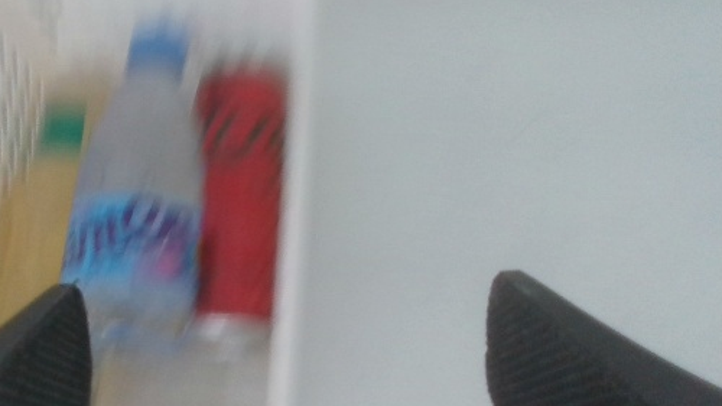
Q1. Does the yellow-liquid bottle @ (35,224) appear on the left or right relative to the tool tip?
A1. Going by the photo, left.

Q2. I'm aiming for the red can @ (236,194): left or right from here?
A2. Hmm, left.

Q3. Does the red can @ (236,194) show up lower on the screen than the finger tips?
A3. No.

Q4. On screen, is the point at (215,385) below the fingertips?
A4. Yes.

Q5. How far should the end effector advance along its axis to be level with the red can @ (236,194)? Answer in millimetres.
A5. Close to 200 mm.

